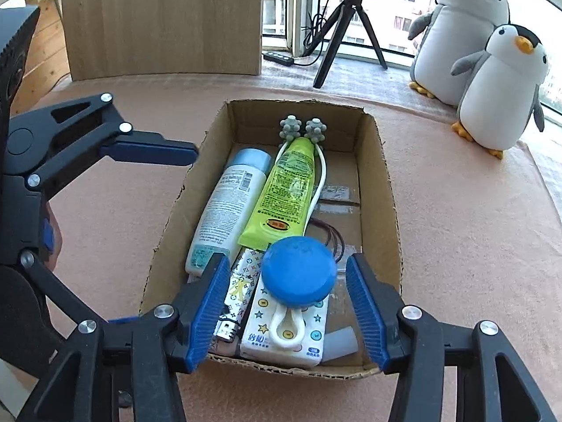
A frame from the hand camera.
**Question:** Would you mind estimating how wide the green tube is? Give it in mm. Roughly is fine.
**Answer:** 42

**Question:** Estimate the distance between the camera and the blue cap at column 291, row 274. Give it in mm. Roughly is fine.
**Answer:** 161

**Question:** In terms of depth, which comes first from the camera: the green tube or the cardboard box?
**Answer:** green tube

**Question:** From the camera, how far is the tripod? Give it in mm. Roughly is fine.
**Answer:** 384

